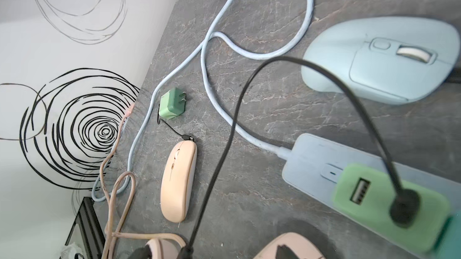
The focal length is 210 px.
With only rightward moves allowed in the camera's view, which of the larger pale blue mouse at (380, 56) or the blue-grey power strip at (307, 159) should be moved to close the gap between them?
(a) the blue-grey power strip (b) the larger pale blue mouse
(a)
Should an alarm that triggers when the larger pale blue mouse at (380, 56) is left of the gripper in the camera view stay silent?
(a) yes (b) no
(a)
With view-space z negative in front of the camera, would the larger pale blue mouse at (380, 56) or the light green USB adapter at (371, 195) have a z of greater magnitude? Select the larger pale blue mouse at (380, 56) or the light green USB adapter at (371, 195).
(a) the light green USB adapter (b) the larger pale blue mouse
(b)
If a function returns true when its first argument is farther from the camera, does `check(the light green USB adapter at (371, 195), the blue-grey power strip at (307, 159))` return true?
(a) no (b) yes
(a)
